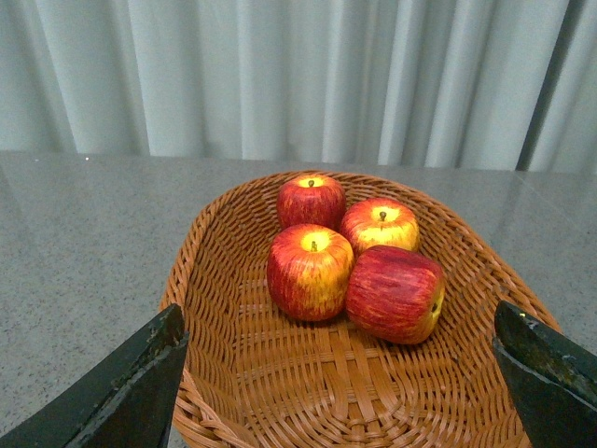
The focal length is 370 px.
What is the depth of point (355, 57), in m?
0.589
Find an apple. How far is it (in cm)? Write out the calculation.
Position in the image: (396, 285)
Opposite edges: (349, 282), (441, 307)
Size in pixels = √((441 - 349)² + (307 - 282)²) = 95 px
Physical size ≈ 6.6 cm
Depth = focal length · physical size / size in pixels = 370 · 6.6 / 95 = 25.7 cm
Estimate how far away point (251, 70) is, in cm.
57.9
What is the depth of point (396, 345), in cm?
27.1
